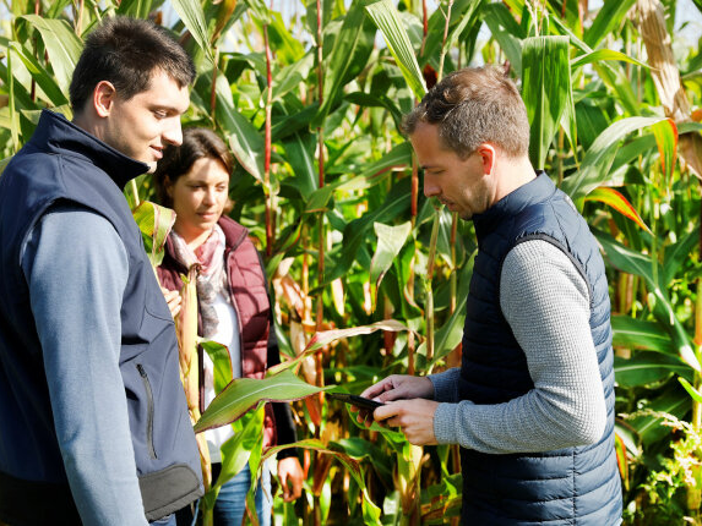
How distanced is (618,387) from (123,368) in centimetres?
211

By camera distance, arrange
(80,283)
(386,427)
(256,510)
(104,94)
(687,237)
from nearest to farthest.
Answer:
(80,283) → (104,94) → (386,427) → (256,510) → (687,237)

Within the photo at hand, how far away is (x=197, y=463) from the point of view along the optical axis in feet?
4.35

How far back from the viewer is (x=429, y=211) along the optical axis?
2142 millimetres

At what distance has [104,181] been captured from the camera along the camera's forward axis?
1.14 meters

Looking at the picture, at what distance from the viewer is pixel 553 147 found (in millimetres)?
2637

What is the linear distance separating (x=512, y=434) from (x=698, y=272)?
1316 millimetres

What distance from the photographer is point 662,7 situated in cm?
225

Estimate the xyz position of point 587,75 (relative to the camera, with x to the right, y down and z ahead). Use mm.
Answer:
(1003, -798, 3201)

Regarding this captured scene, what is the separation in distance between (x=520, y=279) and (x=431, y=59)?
125 centimetres

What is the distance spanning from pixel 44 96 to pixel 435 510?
1564 mm

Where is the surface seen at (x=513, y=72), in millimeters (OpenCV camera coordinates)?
(504, -590, 2332)

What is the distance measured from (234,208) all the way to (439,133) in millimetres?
1348

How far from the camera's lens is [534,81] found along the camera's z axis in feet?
5.64

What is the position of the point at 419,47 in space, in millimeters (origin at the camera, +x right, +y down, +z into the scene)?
(208, -656, 2277)

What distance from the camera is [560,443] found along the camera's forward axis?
1222mm

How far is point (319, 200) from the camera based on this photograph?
220cm

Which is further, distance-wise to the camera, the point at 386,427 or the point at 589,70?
the point at 589,70

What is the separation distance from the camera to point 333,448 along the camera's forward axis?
7.13 ft

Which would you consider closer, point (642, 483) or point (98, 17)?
point (98, 17)

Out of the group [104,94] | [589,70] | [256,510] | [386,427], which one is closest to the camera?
[104,94]

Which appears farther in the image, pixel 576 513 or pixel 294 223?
pixel 294 223

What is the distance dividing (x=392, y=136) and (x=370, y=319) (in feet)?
5.55
